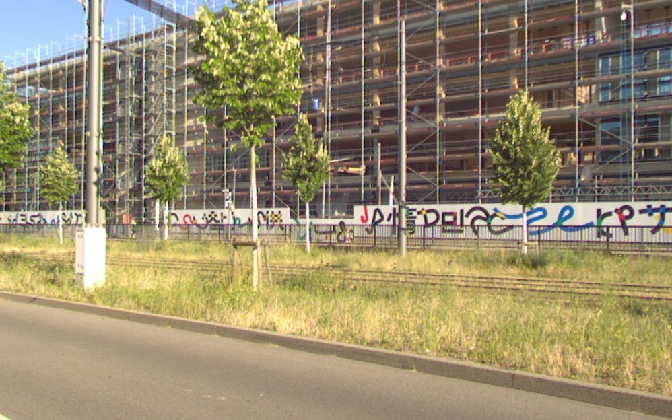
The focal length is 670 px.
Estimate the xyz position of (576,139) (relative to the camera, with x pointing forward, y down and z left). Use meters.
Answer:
(49.05, -4.83, -16.82)

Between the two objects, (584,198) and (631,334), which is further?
(584,198)

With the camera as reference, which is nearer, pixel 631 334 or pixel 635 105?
pixel 631 334

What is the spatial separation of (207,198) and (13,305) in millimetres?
49112

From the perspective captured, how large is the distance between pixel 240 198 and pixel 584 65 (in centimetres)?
2946

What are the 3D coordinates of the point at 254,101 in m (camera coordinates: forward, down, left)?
(13.53, -2.15, 1.68)

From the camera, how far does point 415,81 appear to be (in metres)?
50.6

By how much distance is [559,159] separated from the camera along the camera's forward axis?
24790 mm

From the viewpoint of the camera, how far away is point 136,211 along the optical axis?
69.6 m

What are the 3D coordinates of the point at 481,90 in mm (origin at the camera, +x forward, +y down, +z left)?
(46988, -7961, -9824)

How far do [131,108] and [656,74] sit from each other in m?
49.5

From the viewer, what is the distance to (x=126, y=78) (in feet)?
211

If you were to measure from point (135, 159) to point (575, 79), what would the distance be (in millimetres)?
40967

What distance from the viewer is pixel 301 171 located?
30.3 m

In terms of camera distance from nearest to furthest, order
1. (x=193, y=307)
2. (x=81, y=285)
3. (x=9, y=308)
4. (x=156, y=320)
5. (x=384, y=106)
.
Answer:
(x=156, y=320), (x=193, y=307), (x=9, y=308), (x=81, y=285), (x=384, y=106)

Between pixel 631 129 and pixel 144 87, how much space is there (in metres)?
46.3

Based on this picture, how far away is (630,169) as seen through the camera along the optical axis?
4246cm

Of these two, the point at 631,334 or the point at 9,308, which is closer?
the point at 631,334

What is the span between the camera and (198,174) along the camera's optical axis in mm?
60945

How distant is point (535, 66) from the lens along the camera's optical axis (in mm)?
45955

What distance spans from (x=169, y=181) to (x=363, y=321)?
2870 centimetres

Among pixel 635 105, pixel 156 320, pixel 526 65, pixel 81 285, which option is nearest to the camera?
pixel 156 320

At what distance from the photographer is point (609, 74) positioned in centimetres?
4305
